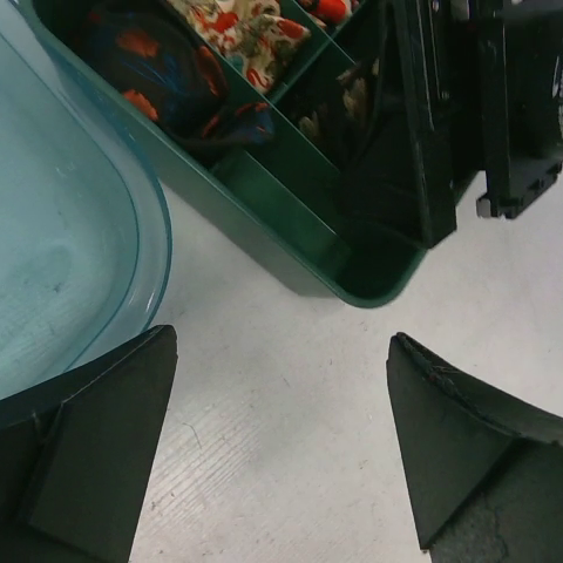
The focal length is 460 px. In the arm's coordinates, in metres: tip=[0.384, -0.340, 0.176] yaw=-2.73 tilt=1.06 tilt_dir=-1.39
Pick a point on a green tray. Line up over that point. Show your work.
Green tray: at (276, 184)
Going straight down, the gripper lands at: (197, 343)
Offset right in the image ≈ 0.043 m
Offset up in the image ≈ 0.103 m
Image right, in the arm's axes = (cos(yaw), sin(yaw)) = (cos(-2.73), sin(-2.73)) = (-0.916, -0.400)
Image up, in the arm's axes = (-sin(yaw), cos(yaw)) = (0.400, -0.916)
Move = offset right · image right + offset up · image up = 0.043 · (-0.916, -0.400) + 0.103 · (0.400, -0.916) = (0.002, -0.112) m
Goal = tip + move = (0.384, -0.340) + (0.002, -0.112) = (0.386, -0.452) m
Length of the move = √(0.002² + (-0.112)²) = 0.112 m
Already lined up (within 0.02 m)? 0.112 ≥ 0.02, so no
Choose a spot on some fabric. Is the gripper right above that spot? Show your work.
Fabric: at (259, 41)
Going straight down, the gripper lands at: (197, 343)
Offset right in the image ≈ 0.017 m
Offset up in the image ≈ 0.168 m
Image right, in the arm's axes = (cos(yaw), sin(yaw)) = (cos(-2.73), sin(-2.73)) = (-0.916, -0.400)
Image up, in the arm's axes = (-sin(yaw), cos(yaw)) = (0.400, -0.916)
Move = offset right · image right + offset up · image up = 0.017 · (-0.916, -0.400) + 0.168 · (0.400, -0.916) = (0.052, -0.161) m
Goal = tip + move = (0.384, -0.340) + (0.052, -0.161) = (0.436, -0.501) m
Length of the move = √(0.052² + (-0.161)²) = 0.169 m
Lined up (within 0.02 m)? 0.169 ≥ 0.02, so no
